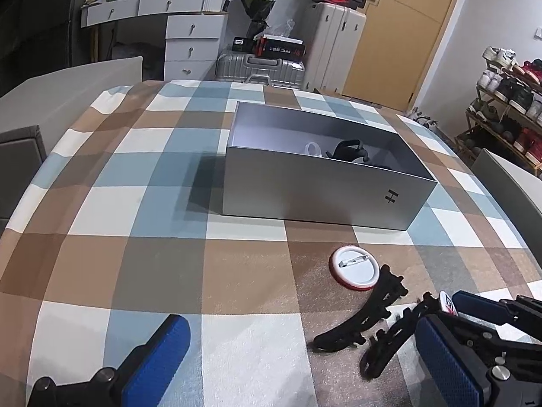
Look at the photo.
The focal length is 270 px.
<question>Would placing the round pin badge at pixel (353, 266) require more free space than placing the grey box at pixel (272, 176)?</question>
<answer>No.</answer>
<question>With the round pin badge at pixel (353, 266) in the right hand and the grey box at pixel (272, 176) in the left, each pinched across its width, which hand has the smaller gap between its fingers, left arm or right arm?</question>
<answer>Right arm.</answer>
